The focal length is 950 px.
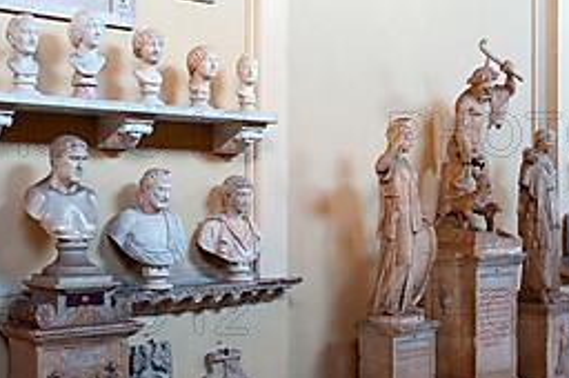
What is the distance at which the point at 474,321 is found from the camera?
7649mm

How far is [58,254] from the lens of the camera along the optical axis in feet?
16.5

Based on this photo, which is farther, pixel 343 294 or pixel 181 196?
pixel 343 294

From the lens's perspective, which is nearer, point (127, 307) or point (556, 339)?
point (127, 307)

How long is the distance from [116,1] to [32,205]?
1446mm

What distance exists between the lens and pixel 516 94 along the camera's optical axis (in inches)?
382

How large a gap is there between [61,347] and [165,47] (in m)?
2.11

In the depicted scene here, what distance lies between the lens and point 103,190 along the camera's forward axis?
5745mm

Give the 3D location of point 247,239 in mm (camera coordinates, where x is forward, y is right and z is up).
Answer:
(6248, -246, -327)

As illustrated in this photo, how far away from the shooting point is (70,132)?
5565 mm

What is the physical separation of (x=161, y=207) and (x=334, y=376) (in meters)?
2.50

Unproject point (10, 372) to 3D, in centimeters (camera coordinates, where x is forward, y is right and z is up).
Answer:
(515, -152, -102)

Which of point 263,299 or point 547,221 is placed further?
point 547,221

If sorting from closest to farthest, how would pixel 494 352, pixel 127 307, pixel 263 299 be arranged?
1. pixel 127 307
2. pixel 263 299
3. pixel 494 352

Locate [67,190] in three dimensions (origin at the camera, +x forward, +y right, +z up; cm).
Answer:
(522, -121, -1)

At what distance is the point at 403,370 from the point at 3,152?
3332mm

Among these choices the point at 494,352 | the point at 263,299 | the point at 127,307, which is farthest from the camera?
the point at 494,352

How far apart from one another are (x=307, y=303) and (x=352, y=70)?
6.25 feet

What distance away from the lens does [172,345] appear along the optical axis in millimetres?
6018

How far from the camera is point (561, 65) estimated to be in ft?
33.0

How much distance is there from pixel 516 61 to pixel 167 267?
16.8ft

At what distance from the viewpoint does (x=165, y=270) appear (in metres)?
5.82

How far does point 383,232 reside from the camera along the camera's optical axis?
23.0 feet
